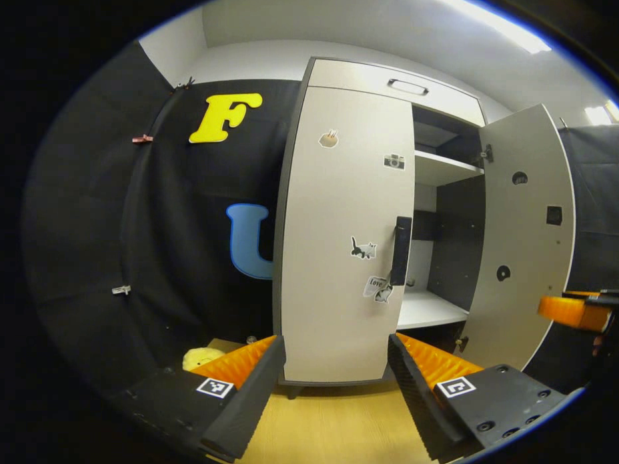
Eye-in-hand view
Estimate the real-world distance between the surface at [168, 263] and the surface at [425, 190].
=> 107.5 centimetres
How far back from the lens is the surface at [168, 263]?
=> 74.5 centimetres
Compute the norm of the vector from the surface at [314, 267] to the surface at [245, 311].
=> 53.9 centimetres
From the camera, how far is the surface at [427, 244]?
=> 70.1 centimetres
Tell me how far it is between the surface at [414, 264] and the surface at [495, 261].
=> 35.0 centimetres
